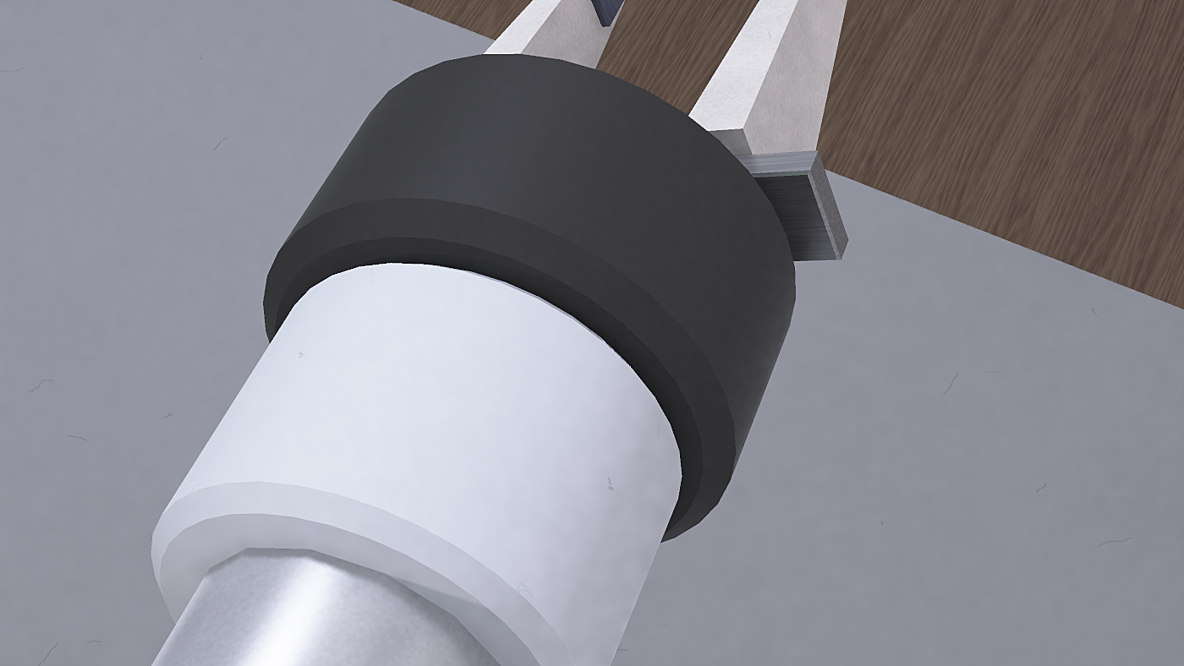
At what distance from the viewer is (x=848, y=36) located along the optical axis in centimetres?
175.4

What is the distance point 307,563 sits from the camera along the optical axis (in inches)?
9.90

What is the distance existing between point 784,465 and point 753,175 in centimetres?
35.9

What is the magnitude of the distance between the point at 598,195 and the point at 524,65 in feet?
0.099

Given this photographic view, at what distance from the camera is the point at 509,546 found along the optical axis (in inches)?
9.86

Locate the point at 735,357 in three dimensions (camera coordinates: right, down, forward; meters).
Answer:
(0.022, 0.004, 0.289)

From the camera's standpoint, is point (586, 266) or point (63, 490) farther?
point (63, 490)

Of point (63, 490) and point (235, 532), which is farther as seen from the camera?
point (63, 490)

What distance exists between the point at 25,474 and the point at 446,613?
441mm

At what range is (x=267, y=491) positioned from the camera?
25.1cm

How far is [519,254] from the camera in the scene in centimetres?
27.3

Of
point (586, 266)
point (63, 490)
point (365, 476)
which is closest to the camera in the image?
point (365, 476)

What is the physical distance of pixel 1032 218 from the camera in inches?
64.83

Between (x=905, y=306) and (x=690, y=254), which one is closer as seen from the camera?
(x=690, y=254)

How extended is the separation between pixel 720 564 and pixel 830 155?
1.086 metres

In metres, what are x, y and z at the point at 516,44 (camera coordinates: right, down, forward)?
(-0.015, -0.056, 0.362)

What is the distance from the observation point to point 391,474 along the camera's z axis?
0.818ft

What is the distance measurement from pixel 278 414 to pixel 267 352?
2.4 cm

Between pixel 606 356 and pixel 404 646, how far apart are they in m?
0.054

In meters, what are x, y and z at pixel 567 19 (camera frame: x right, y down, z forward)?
(-0.005, -0.063, 0.375)

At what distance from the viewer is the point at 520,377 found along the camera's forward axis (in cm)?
26.5

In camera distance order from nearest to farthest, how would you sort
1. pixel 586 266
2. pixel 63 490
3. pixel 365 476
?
pixel 365 476 < pixel 586 266 < pixel 63 490

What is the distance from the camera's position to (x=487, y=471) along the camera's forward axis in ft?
0.834
